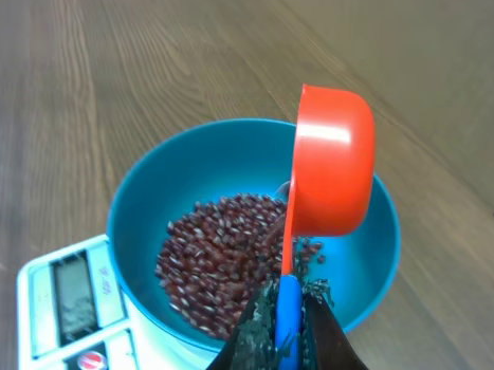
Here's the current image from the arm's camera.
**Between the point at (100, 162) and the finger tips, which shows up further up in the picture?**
In the picture, the point at (100, 162) appears further up.

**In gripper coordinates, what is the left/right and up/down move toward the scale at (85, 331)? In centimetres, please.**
Go 13.7 centimetres to the left and 11.0 centimetres down.

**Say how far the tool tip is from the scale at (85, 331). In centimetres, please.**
Estimated at 19.6 centimetres.

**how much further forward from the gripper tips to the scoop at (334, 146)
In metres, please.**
Around 0.035 metres to go.

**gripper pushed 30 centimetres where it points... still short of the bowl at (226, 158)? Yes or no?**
no

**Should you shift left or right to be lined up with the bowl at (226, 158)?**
Left, as far as I can tell.

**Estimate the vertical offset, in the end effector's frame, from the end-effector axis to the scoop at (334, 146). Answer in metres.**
The up/down move of the end effector in its own frame that lines it up with the scoop at (334, 146) is 0.034 metres up.

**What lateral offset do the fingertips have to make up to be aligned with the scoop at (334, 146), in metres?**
0.012 metres to the right.

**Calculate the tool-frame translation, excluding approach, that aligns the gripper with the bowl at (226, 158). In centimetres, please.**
To center the bowl at (226, 158) on the tool axis, the gripper moves 5.6 centimetres to the left and 2.6 centimetres down.

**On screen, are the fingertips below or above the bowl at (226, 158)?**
The fingertips appear below the bowl at (226, 158) in the picture.

